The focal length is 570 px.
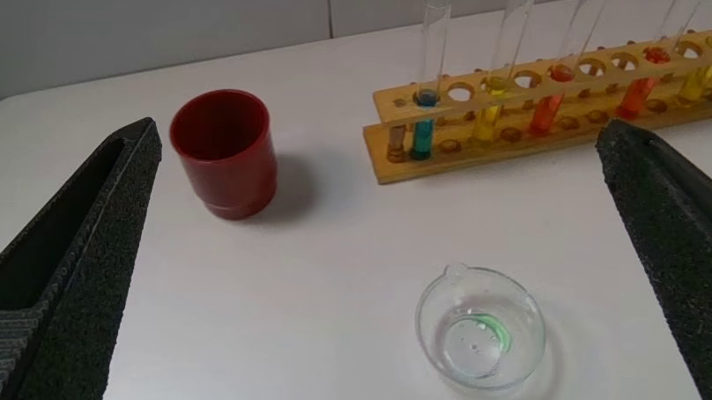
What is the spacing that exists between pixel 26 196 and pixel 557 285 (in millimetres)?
479

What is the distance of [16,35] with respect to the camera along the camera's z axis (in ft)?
1.834

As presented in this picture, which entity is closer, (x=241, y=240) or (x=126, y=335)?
(x=126, y=335)

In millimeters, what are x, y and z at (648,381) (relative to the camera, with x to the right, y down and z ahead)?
(205, 126, 415)

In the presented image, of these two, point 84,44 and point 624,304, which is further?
point 84,44

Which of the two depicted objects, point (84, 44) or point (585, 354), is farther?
point (84, 44)

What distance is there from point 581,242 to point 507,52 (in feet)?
0.555

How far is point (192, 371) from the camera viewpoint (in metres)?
0.429

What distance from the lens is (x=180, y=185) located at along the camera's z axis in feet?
1.732

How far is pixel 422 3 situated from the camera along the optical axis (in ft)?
2.106

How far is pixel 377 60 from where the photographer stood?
0.611m

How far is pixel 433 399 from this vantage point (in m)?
0.413

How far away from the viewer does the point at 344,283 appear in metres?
0.467

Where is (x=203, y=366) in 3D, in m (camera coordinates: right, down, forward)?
(-0.115, 0.124, 0.431)

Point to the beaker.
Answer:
[433, 316]

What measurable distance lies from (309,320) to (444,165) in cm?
18.3

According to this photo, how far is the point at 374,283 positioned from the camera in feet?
1.529

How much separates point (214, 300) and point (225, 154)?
0.464ft
